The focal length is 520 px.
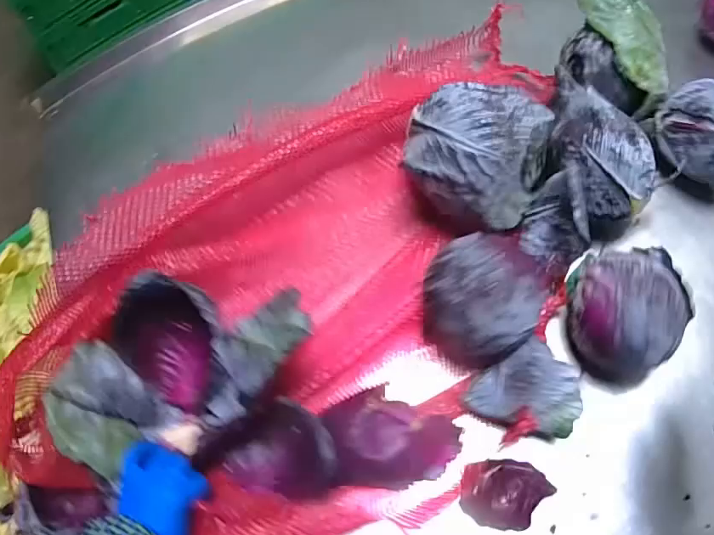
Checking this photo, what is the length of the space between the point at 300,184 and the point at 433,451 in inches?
13.02

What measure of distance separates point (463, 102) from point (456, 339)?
22.2cm

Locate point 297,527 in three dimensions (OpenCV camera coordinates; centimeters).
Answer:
(-6.4, 22.9, 42.8)

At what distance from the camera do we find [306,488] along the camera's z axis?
0.449 metres

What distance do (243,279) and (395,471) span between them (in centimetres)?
26.5

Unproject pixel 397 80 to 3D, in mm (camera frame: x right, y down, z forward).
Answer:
(44, -246, 656)

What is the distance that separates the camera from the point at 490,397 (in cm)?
47.6

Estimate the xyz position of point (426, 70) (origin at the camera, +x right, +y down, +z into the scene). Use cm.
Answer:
(8.4, -26.8, 67.2)

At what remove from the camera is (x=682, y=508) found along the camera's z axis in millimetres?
418

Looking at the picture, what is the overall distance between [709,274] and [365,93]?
0.488 meters

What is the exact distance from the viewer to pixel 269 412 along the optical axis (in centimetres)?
46.1

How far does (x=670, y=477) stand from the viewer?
434mm

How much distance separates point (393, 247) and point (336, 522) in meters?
0.292

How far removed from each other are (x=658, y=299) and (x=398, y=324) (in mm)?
253

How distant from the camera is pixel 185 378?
0.525 metres

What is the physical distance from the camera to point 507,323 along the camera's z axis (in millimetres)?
430

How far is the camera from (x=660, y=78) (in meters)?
0.504

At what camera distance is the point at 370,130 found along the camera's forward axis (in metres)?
0.610
